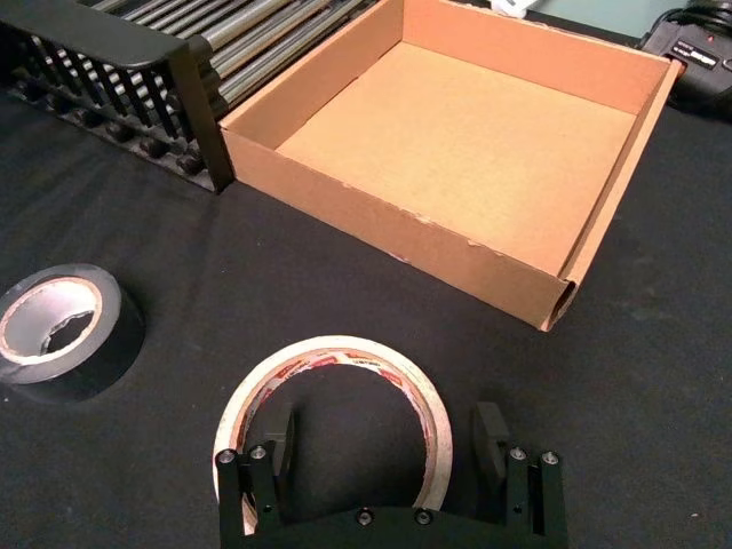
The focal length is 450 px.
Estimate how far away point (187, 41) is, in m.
0.20
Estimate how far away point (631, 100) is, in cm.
29.9
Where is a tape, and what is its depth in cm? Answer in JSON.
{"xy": [82, 313], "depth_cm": 21.9}
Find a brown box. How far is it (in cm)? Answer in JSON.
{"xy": [469, 140], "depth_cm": 29.1}
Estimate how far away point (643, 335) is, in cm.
20.9
